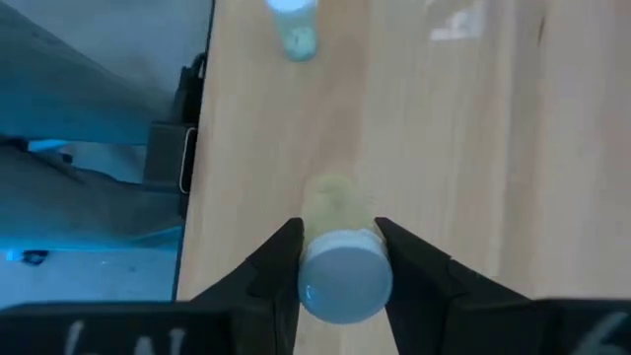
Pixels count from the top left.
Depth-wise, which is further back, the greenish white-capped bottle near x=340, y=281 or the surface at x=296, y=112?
I'd go with the surface at x=296, y=112.
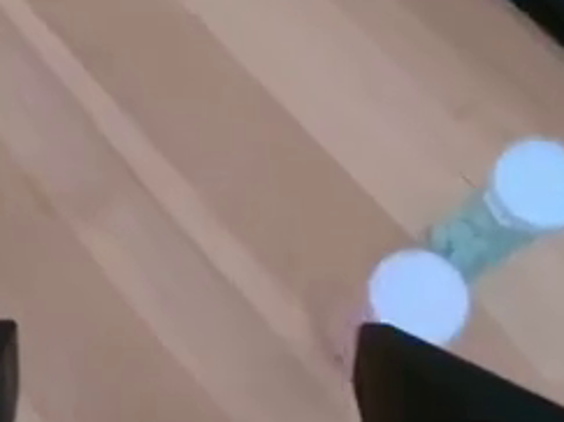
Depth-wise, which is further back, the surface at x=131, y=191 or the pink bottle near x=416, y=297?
I'd go with the surface at x=131, y=191.
